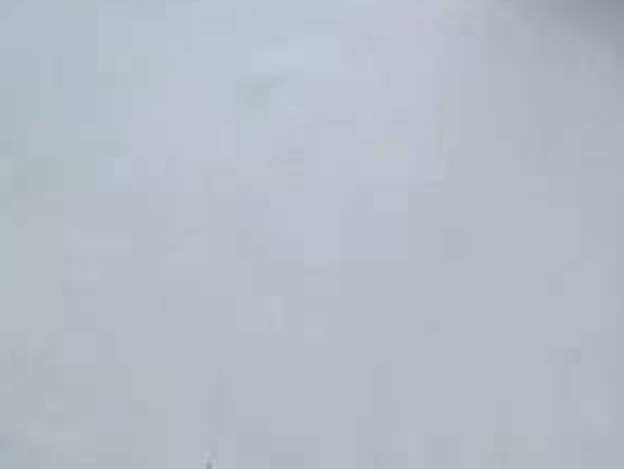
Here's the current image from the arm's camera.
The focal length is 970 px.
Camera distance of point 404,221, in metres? About 0.311 m from the camera.
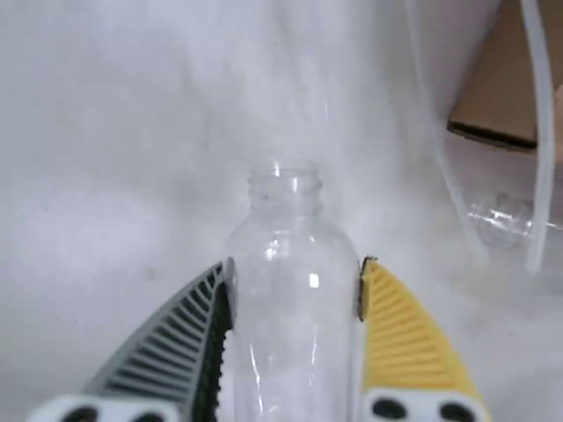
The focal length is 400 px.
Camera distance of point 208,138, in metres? About 0.147 m from the camera.
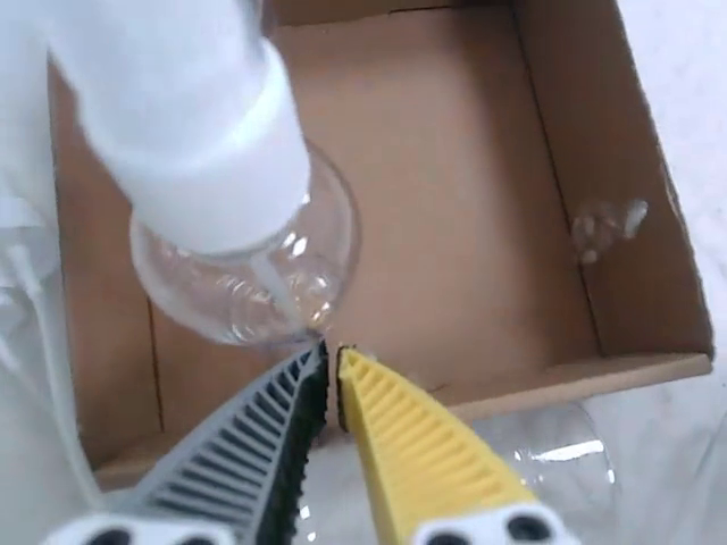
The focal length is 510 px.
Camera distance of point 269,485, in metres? About 0.086 m from the camera.
